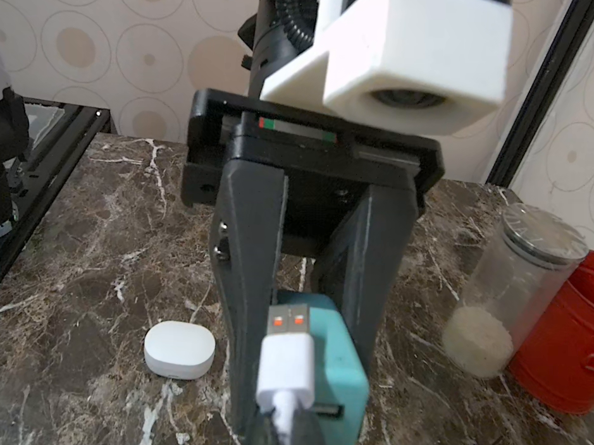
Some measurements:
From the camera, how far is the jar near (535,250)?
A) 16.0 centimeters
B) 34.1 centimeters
B)
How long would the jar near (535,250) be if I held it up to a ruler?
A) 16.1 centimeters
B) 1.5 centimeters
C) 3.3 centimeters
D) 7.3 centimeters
A)
